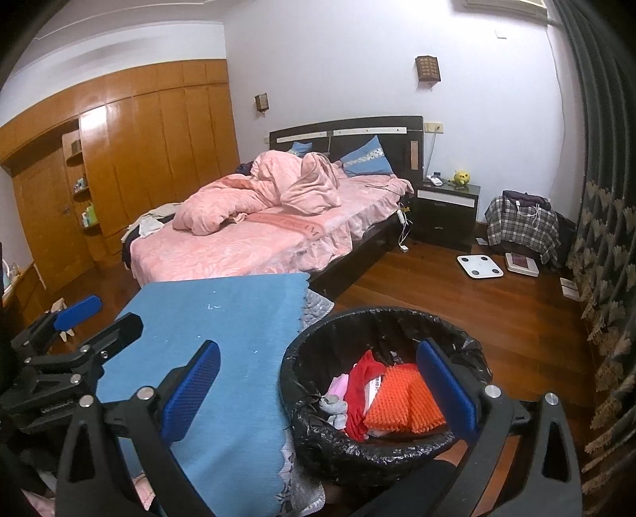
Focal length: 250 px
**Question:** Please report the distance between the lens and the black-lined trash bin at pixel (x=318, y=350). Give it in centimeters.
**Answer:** The camera is 45.5 centimeters from the black-lined trash bin at pixel (x=318, y=350).

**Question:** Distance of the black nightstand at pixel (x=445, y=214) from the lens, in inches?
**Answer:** Maybe 64.7 inches.

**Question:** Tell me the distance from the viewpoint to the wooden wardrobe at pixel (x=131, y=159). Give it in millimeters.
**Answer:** The camera is 2202 millimeters from the wooden wardrobe at pixel (x=131, y=159).

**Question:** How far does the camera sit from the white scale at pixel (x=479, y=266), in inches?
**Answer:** Estimated at 57.5 inches.

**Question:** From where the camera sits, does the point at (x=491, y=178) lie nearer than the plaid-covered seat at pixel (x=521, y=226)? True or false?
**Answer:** False.

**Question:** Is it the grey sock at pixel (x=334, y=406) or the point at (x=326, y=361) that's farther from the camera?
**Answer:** The point at (x=326, y=361) is the farther one.

